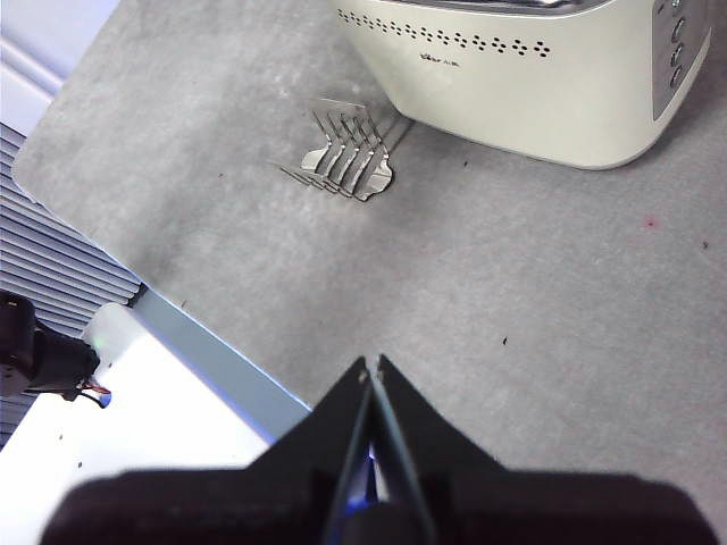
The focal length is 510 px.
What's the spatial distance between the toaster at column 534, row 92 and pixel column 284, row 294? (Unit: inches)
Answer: They're about 11.5 inches apart.
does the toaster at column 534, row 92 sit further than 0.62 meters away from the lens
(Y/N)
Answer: N.
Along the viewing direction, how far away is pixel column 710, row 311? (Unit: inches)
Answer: Close to 13.2 inches.
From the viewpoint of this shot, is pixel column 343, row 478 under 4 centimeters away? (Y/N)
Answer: N.
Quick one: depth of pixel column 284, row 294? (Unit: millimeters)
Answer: Estimated at 502 millimeters.
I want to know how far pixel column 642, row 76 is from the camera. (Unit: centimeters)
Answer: About 30.5 centimeters.
